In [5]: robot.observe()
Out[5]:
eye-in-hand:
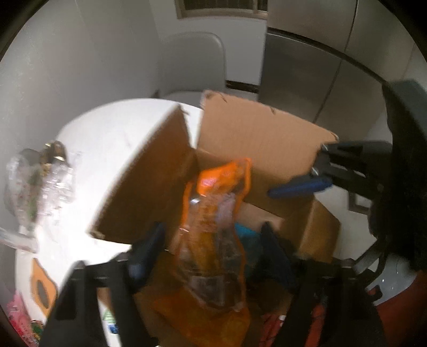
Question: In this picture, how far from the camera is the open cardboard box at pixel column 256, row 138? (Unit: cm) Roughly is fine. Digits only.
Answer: 16

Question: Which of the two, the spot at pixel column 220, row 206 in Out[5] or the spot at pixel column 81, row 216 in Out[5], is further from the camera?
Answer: spot at pixel column 81, row 216 in Out[5]

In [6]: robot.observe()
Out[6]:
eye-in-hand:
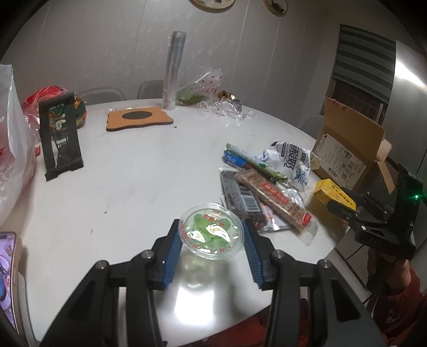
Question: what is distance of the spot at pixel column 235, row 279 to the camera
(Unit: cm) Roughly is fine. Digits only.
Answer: 13

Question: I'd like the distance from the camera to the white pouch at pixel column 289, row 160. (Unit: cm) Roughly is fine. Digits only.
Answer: 26

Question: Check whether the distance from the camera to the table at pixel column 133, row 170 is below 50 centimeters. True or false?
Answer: true

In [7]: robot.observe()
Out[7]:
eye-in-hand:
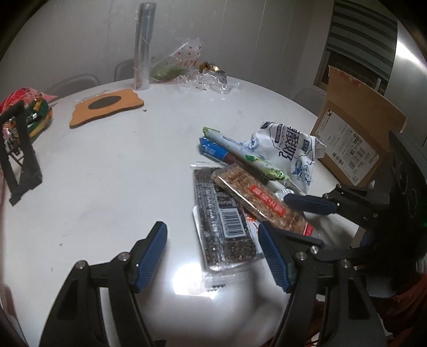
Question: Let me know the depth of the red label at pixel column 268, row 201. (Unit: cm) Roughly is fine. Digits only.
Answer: 16

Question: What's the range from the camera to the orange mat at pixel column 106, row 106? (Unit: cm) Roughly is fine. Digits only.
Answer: 30

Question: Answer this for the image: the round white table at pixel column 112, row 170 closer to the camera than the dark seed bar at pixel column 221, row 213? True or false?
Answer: false

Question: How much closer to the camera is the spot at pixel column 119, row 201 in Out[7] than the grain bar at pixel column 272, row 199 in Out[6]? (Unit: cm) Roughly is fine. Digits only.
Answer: 5

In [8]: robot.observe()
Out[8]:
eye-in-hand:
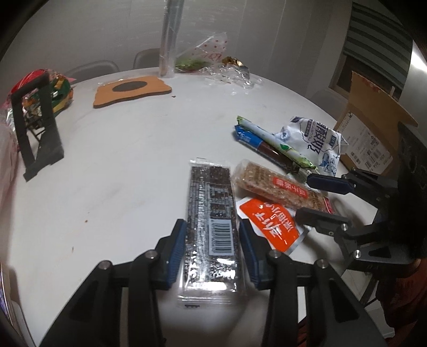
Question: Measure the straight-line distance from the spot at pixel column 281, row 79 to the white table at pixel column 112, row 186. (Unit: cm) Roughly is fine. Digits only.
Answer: 182

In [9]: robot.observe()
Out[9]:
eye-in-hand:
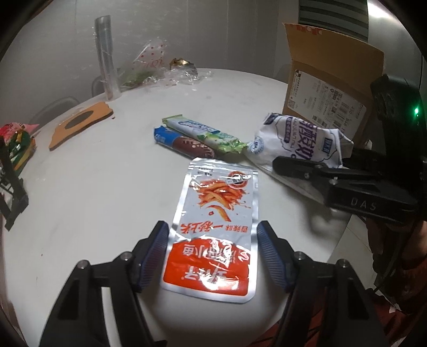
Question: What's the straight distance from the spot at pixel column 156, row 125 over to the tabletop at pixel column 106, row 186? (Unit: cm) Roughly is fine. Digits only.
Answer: 14

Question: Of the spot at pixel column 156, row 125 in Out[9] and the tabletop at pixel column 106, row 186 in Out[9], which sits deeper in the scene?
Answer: spot at pixel column 156, row 125 in Out[9]

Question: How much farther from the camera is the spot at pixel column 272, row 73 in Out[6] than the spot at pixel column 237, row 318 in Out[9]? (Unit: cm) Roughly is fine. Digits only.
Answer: 122

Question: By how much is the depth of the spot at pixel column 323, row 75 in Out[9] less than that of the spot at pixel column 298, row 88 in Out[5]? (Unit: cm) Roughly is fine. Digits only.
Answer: 59

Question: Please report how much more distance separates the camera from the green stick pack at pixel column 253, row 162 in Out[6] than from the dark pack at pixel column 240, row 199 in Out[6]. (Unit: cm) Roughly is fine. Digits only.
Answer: 7

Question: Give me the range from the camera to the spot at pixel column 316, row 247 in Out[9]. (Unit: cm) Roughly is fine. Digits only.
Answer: 11

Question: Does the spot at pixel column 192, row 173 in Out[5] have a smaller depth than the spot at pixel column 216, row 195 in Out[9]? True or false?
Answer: false

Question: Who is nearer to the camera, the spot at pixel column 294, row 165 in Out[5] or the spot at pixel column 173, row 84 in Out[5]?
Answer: spot at pixel column 294, row 165 in Out[5]

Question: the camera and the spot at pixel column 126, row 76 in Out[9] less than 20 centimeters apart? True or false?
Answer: false

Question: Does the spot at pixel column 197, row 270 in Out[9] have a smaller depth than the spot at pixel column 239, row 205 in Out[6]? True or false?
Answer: true

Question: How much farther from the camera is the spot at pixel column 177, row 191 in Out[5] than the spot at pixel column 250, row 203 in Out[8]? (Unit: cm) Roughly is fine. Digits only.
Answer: 4

